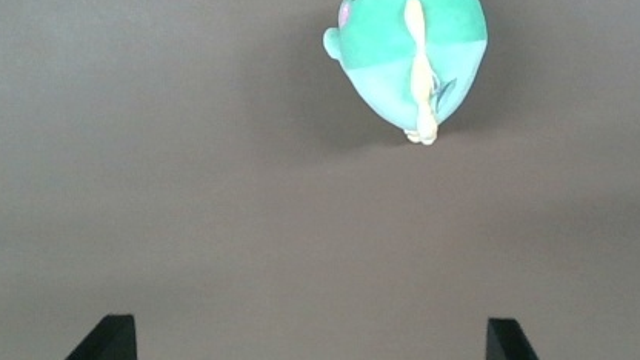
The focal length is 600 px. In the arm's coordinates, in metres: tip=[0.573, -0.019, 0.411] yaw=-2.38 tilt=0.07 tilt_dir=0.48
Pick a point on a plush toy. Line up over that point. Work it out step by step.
Plush toy: pixel (408, 40)
Spot straight below the gripper: (368, 136)
Offset right in the picture ≈ 0.033 m
Offset up in the picture ≈ 0.086 m
Picture right, in the arm's axes = (cos(yaw), sin(yaw)) = (cos(-2.38), sin(-2.38)) = (-0.724, -0.690)
Picture up, in the arm's axes = (-sin(yaw), cos(yaw)) = (0.690, -0.724)
Move = offset right × picture right + offset up × picture up = 0.033 × (-0.724, -0.690) + 0.086 × (0.690, -0.724) = (0.035, -0.085) m
Goal = tip + move = (0.573, -0.019) + (0.035, -0.085) = (0.608, -0.104) m
Distance to move = √(0.035² + (-0.085)²) = 0.092 m
Lined up before moving (within 0.02 m)? 0.092 ≥ 0.02, so no
